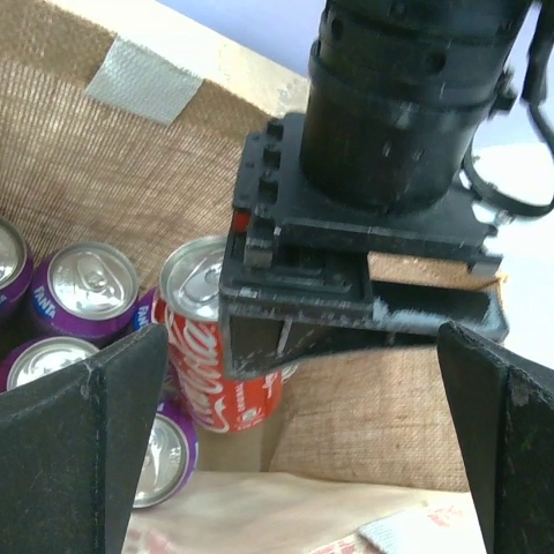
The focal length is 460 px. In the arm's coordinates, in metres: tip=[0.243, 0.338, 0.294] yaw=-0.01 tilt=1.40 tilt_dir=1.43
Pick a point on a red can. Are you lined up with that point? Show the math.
Red can: pixel (222, 404)
Where the gripper would land, going straight down: (301, 331)
Gap right in the image: about 0.029 m (as if seen from straight overhead; perspective puts the point's pixel left of the landing spot)
Gap up in the image: about -0.002 m
Image right, in the arm's axes = (cos(yaw), sin(yaw)) = (cos(-0.01), sin(-0.01)) = (1.000, -0.010)
Image up, in the arm's axes = (-sin(yaw), cos(yaw)) = (0.010, 1.000)
Move = gap right * image right + gap up * image up = 0.029 * (1.000, -0.010) + (-0.002) * (0.010, 1.000) = (0.029, -0.002) m
Target = tip + move = (0.243, 0.338) + (0.029, -0.002) = (0.272, 0.336) m
Distance to move = sqrt(0.029^2 + (-0.002)^2) = 0.029 m
Lined up (within 0.02 m)? 0.029 >= 0.02, so no
